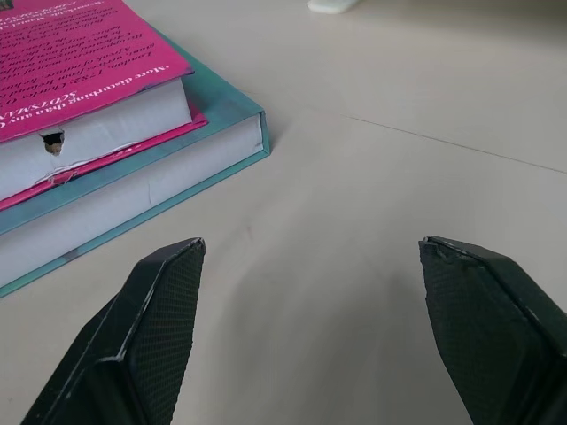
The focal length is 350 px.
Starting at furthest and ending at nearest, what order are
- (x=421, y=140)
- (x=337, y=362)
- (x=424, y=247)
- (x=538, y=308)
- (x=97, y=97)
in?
(x=421, y=140) → (x=97, y=97) → (x=337, y=362) → (x=424, y=247) → (x=538, y=308)

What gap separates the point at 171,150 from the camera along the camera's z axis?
17.4cm

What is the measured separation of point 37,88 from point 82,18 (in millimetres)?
96

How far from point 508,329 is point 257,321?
8.9 centimetres

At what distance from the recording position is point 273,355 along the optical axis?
0.403 feet

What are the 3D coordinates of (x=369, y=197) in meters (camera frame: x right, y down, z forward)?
(0.044, -0.007, 0.171)

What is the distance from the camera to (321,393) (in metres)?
0.11

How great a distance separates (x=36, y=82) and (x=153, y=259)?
0.15 meters

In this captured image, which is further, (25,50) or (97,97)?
(25,50)

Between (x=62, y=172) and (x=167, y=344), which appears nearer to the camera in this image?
(x=167, y=344)

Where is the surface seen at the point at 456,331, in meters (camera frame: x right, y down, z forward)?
(0.040, 0.027, 0.078)

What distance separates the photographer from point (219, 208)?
0.596ft

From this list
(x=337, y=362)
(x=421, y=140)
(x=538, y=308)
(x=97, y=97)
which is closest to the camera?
(x=538, y=308)

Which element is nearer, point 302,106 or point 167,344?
point 167,344

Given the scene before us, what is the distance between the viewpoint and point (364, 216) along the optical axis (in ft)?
0.54

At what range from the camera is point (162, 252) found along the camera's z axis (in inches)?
3.26

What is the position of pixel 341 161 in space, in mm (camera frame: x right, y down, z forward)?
(34, -29, 193)

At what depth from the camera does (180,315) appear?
0.08m

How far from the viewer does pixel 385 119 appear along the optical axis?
0.701ft

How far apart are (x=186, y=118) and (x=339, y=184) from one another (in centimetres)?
8.6

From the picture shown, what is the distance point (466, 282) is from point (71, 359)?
7.8 cm

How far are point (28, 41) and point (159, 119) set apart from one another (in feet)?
0.40

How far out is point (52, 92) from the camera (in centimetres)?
16.2
